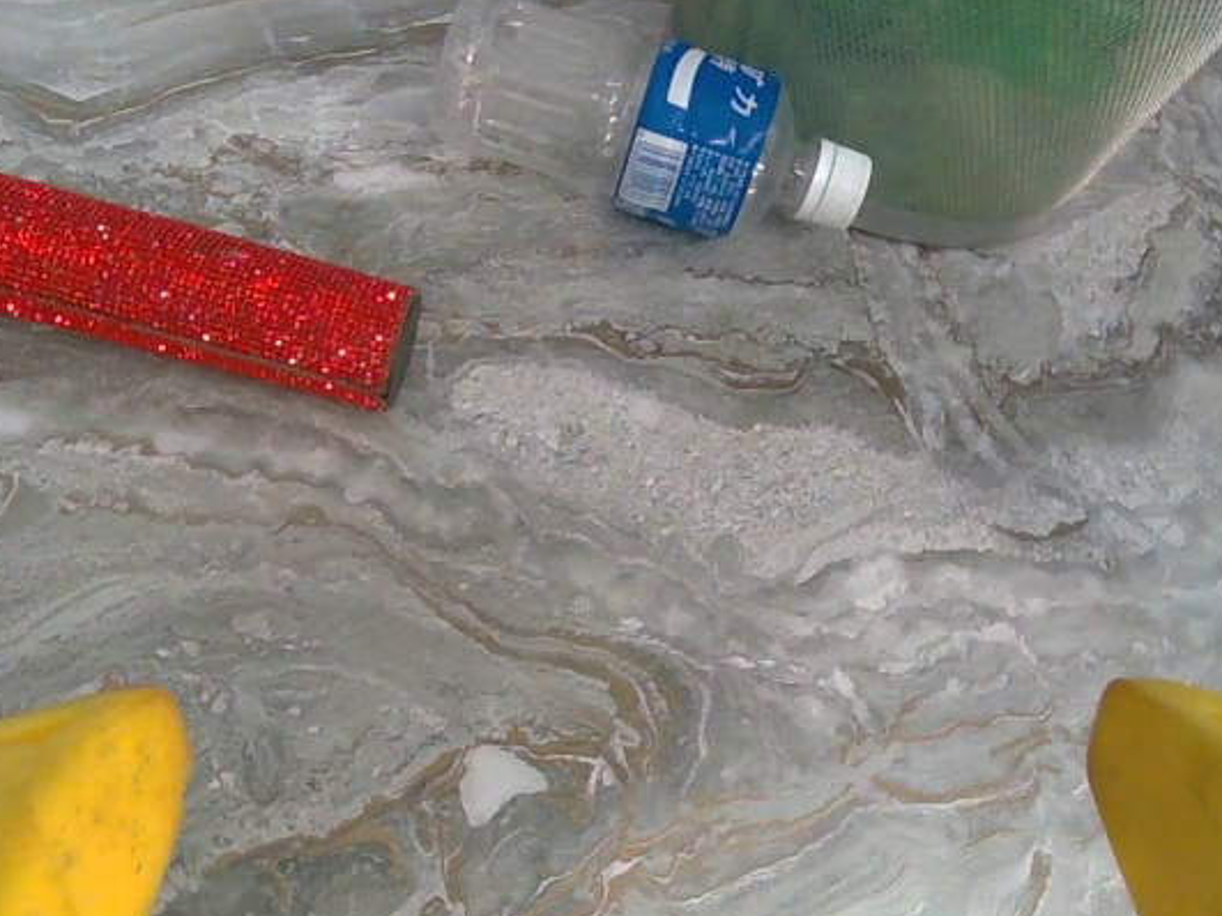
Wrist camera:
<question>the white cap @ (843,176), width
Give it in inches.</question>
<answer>0.8 inches</answer>
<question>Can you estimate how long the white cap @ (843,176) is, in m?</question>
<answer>0.029 meters</answer>
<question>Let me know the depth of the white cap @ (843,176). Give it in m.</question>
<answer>0.331 meters</answer>
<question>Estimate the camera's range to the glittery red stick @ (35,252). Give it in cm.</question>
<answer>24.4 centimeters</answer>
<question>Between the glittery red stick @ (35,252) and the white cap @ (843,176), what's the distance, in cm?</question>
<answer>26.0 centimeters</answer>
